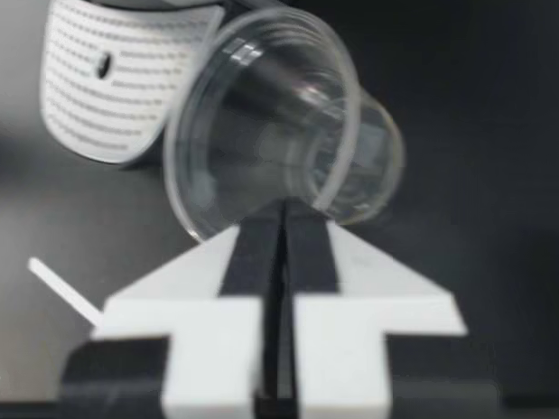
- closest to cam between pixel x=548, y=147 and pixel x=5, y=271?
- pixel x=548, y=147
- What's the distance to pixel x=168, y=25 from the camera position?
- 32.1 centimetres
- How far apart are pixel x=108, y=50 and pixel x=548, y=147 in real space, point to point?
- 26.2 centimetres
